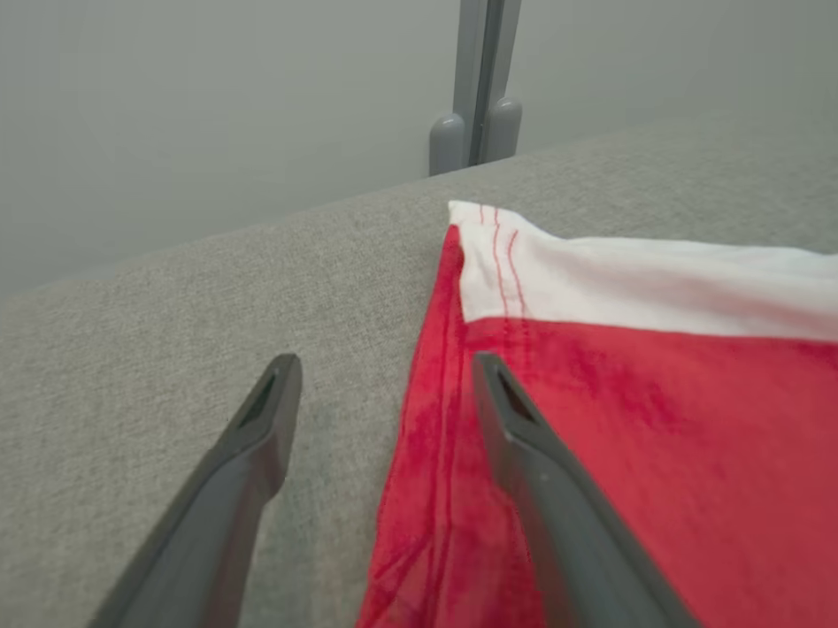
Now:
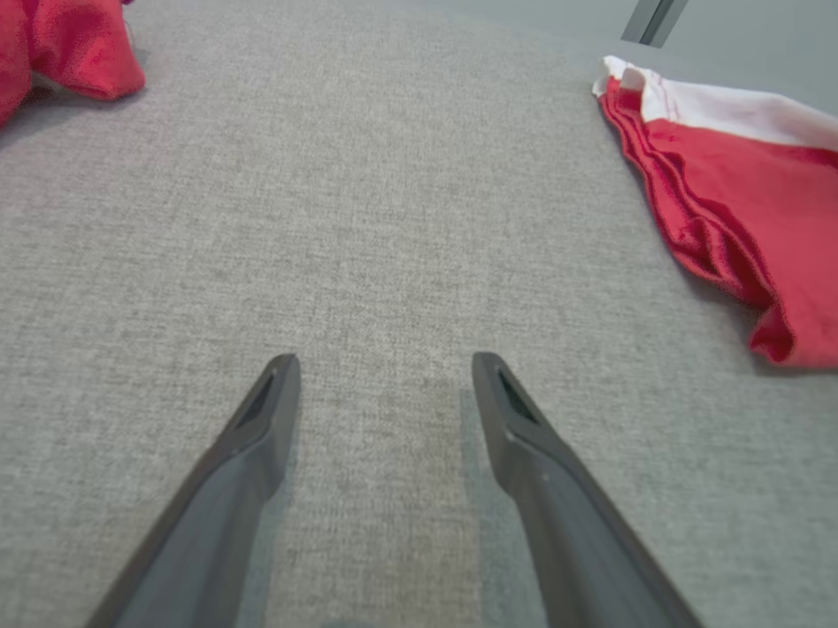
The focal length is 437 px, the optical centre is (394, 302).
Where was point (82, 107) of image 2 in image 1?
out of view
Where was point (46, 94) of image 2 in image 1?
out of view
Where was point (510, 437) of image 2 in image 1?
on the gripper
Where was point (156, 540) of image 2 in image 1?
on the gripper
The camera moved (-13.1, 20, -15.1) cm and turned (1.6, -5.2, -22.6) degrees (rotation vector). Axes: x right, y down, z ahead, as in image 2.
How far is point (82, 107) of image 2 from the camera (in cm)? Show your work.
Same point in image 1: out of view, so can't triangulate
Depth by eye ≈ 15.9 cm
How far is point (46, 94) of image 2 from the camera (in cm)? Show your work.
Same point in image 1: out of view, so can't triangulate
Depth by eye ≈ 16.1 cm
